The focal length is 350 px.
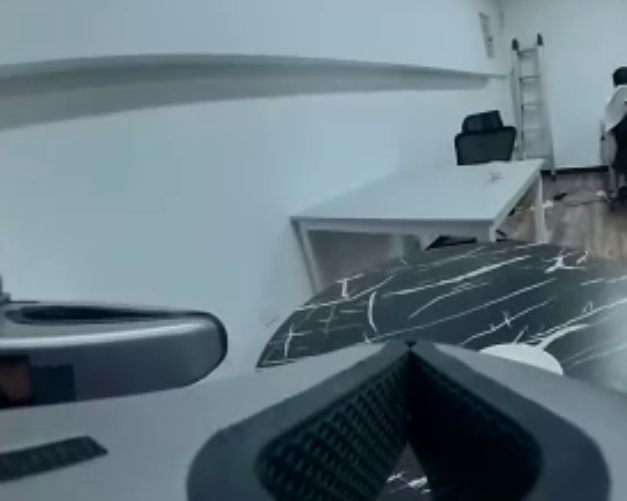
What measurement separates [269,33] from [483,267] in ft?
4.327

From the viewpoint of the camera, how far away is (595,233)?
206.0cm

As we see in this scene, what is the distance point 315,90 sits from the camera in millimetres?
1703

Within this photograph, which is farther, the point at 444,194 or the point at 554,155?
the point at 554,155

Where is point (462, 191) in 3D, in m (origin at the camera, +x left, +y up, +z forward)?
(-0.621, 0.233, 1.351)

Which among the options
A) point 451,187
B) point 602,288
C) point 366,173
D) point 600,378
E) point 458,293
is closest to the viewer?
point 600,378

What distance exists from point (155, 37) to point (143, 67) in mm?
116

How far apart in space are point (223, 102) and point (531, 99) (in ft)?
12.980

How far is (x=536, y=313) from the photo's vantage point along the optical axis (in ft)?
1.861

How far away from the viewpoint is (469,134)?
2341 millimetres

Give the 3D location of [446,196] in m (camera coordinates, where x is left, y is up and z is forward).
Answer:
(-0.545, 0.212, 1.352)

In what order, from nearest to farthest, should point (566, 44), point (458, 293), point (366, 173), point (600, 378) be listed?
point (600, 378) < point (458, 293) < point (366, 173) < point (566, 44)

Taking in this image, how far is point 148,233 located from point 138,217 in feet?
0.217

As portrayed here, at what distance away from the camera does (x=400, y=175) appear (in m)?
2.017

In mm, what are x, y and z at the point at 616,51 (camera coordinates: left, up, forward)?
(-3391, 2169, 2506)

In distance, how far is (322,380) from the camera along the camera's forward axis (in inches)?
3.68

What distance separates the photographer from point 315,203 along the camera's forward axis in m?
1.795

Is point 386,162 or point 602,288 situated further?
point 386,162

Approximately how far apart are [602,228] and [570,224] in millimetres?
286

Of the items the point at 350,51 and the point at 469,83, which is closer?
the point at 350,51

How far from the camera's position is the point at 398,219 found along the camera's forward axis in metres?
1.256

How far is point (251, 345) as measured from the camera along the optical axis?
1.632m

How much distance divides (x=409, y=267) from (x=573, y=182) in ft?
11.822
